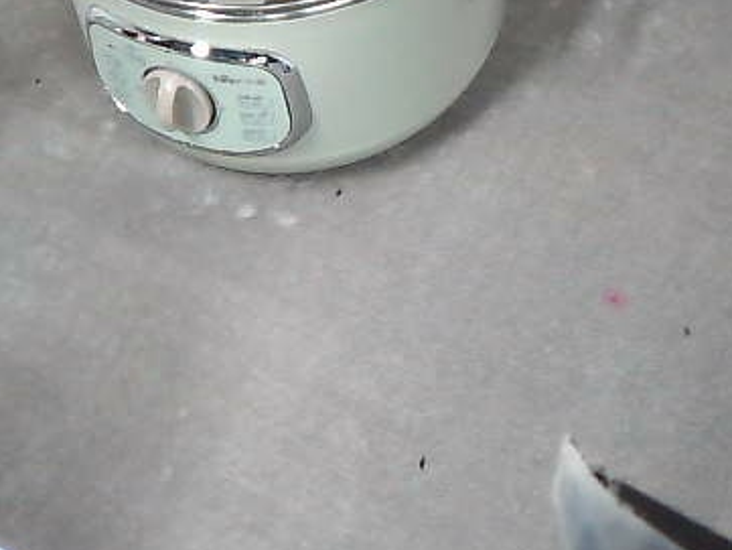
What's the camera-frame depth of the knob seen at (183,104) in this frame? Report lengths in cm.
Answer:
Approx. 44.8 centimeters
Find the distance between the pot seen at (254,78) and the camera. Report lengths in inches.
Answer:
Approx. 16.9 inches
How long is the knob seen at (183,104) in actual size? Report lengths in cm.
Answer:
Approx. 3.9 centimeters
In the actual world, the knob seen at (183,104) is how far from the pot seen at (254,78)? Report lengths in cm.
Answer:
Approx. 4.0 centimeters
